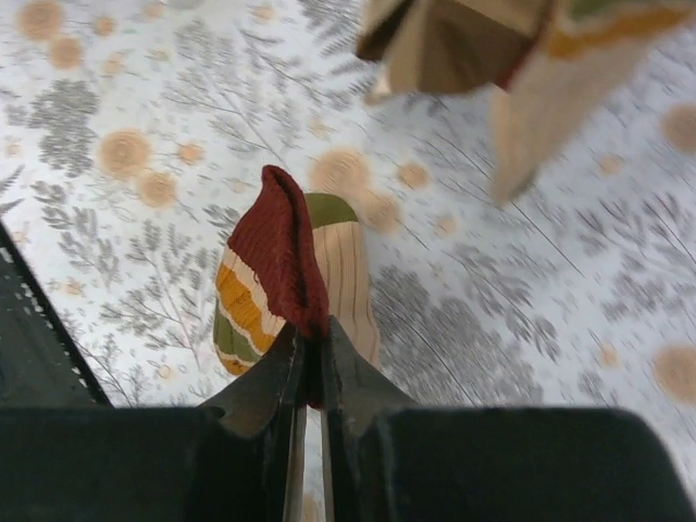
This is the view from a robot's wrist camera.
In this image, the depth of the banded sock at column 281, row 256 is roughly 13 cm.
In this image, the depth of the point at column 202, row 307 is roughly 34 cm.
In this image, the depth of the point at column 115, row 90 is roughly 37 cm.
In this image, the depth of the point at column 504, row 270 is roughly 35 cm.
In this image, the depth of the point at column 681, row 415 is roughly 34 cm.
